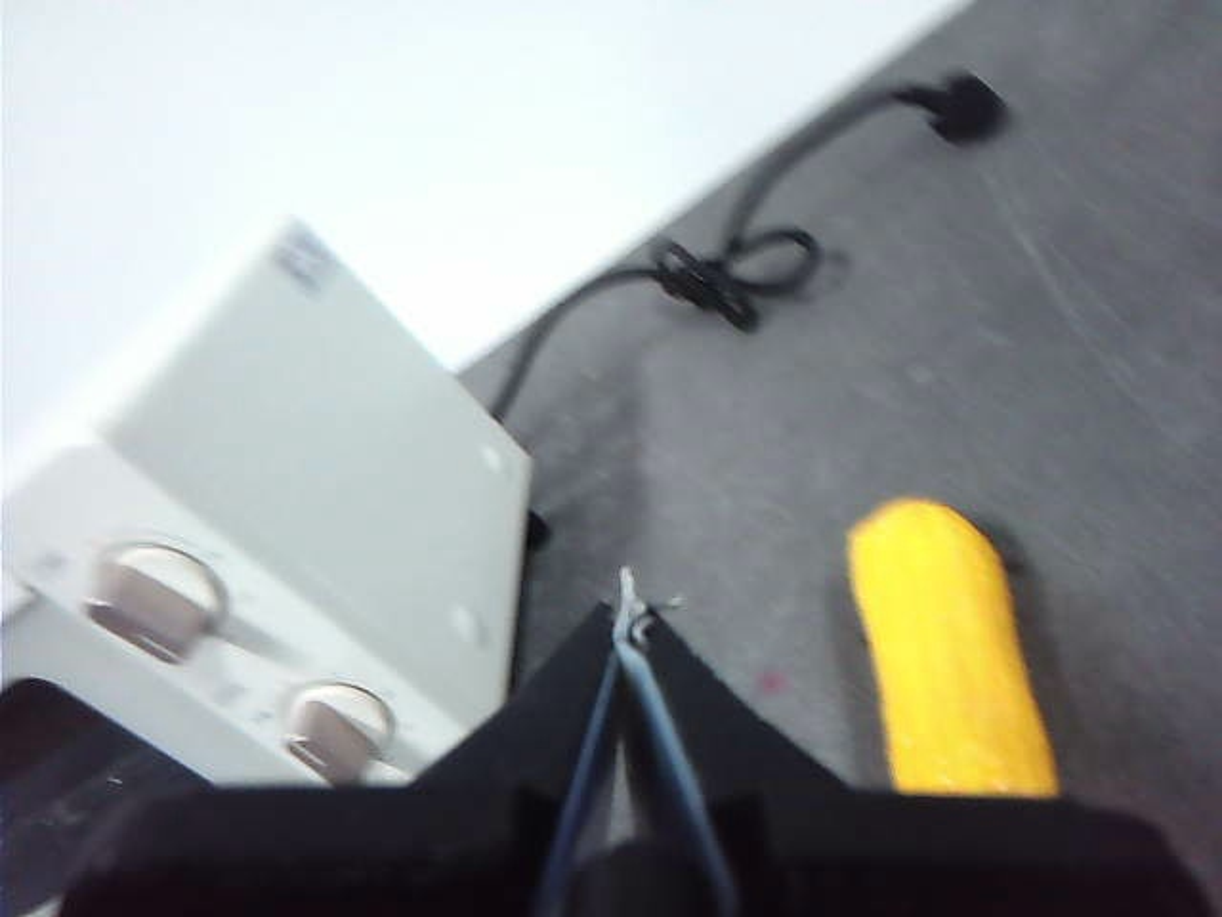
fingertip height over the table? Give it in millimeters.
146 mm
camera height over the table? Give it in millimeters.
224 mm
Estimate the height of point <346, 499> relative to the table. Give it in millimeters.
128 mm
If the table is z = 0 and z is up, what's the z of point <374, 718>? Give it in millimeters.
75 mm
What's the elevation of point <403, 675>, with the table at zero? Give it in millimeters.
81 mm
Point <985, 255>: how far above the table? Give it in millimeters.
0 mm
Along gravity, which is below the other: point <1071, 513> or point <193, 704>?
point <1071, 513>
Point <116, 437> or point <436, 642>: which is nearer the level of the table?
point <436, 642>
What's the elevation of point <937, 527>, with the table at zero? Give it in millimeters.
35 mm
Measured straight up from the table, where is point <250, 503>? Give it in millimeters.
157 mm
